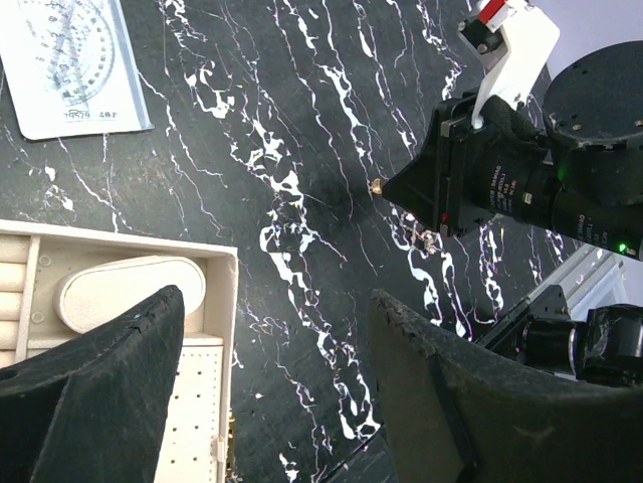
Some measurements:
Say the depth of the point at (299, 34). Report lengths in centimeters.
about 38.9 cm
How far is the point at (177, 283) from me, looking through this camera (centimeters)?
about 22.0 cm
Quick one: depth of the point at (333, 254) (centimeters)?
about 39.2 cm
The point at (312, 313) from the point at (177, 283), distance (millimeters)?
about 172 mm
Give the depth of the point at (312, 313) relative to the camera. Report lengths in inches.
about 14.7 in
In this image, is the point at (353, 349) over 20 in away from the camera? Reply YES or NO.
NO
